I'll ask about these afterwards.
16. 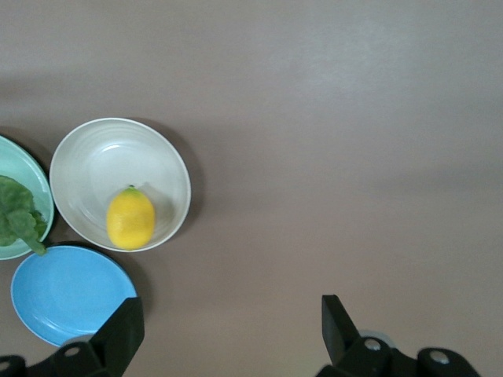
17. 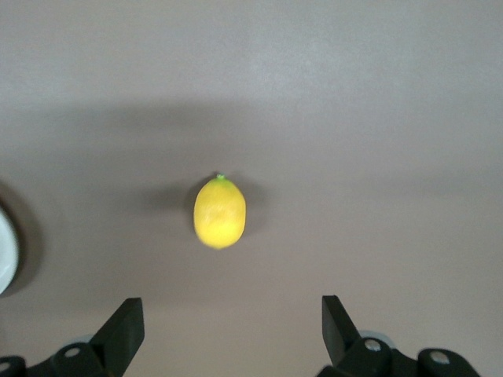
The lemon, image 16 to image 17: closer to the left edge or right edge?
right edge
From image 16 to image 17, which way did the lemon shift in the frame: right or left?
right
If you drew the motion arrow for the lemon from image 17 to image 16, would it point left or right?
left
